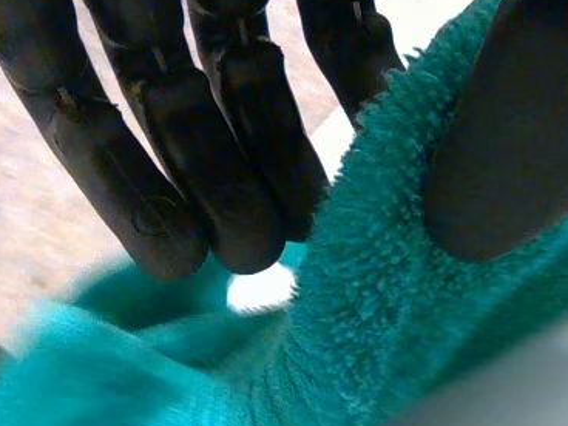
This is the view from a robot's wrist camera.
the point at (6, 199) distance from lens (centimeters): 53.6
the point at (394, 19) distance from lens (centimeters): 67.7
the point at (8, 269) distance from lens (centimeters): 53.5
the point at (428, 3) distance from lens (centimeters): 69.3
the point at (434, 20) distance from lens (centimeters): 69.0
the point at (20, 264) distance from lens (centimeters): 53.9
